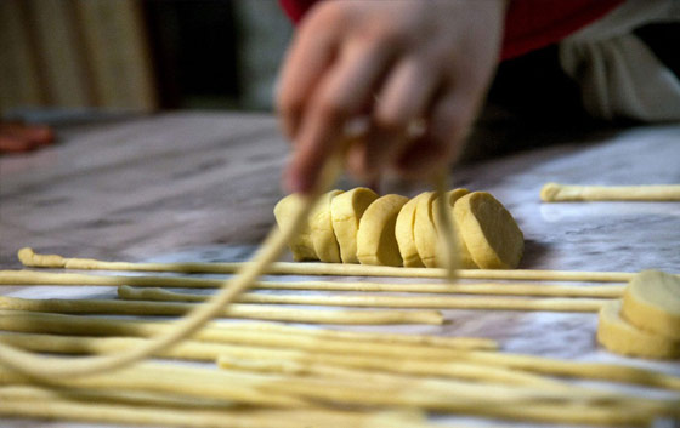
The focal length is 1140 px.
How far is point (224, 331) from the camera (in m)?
0.449
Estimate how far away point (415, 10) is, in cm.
38.8
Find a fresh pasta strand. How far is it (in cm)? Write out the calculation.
Position in the image: (330, 267)
Endpoints: (20, 257), (632, 277)
Size in pixels = sqrt((632 - 20)**2 + (277 - 257)**2) = 612 px
Physical size ~ 28.1 cm
Distance = focal length * physical size / size in pixels = 1140 * 28.1 / 612 = 52.3 cm
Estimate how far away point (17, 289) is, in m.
0.539
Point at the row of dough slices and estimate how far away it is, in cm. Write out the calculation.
Position in the image: (403, 228)
Endpoints: (279, 226), (522, 235)
Size in pixels = sqrt((522 - 279)**2 + (235 - 226)**2) = 243 px
Physical size ~ 11.0 cm
Distance = focal length * physical size / size in pixels = 1140 * 11.0 / 243 = 51.6 cm
